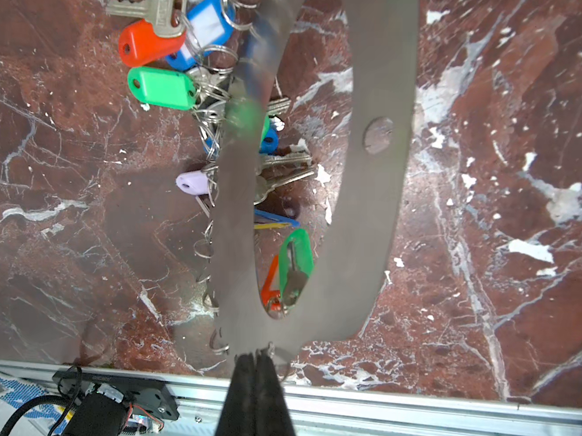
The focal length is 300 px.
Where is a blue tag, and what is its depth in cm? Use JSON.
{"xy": [205, 26], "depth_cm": 16.4}
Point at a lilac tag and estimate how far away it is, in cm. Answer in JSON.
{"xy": [194, 182], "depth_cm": 21.2}
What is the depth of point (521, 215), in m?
0.175
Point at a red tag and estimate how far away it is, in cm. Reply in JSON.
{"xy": [146, 41], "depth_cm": 17.3}
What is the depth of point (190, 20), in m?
0.164
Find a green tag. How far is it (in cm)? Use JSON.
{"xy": [161, 88], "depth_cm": 18.6}
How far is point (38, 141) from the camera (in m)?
0.243
